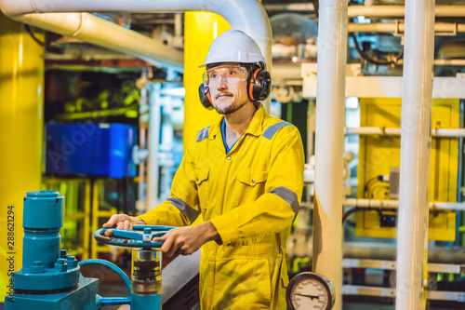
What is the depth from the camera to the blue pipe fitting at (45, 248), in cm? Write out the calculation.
Opposite edges: (44, 190), (44, 294)
Actual size parallel to the image plane ≈ 35.7 cm
Size in the image = 294 - 190 = 104 px
Focal length ≈ 540 px
Distance = focal length * actual size / size in the image = 540 * 35.7 / 104 = 185.4 cm
